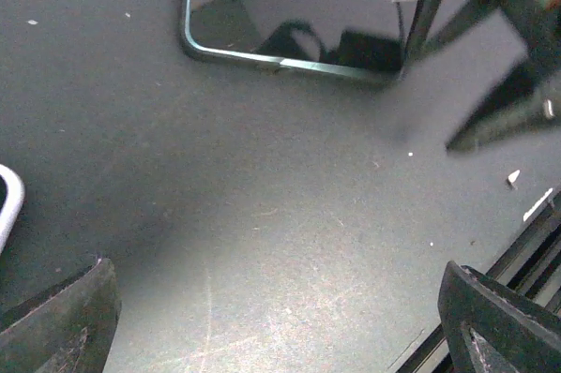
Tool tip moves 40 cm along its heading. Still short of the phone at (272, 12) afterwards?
nope
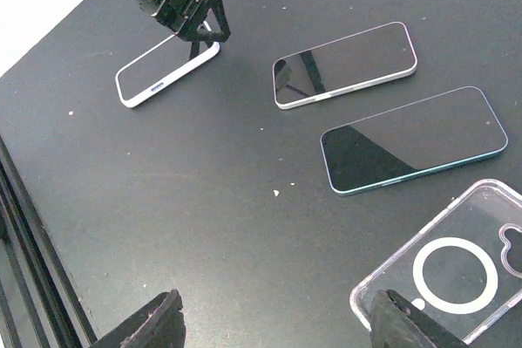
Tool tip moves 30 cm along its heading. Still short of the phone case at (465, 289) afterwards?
nope
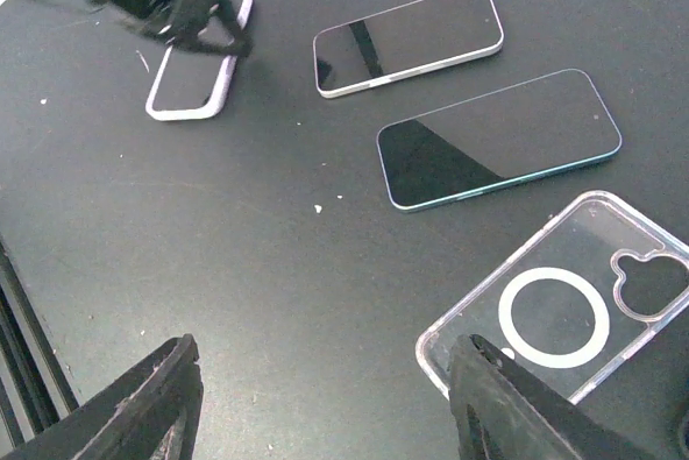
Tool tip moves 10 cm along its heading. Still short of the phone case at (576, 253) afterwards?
yep
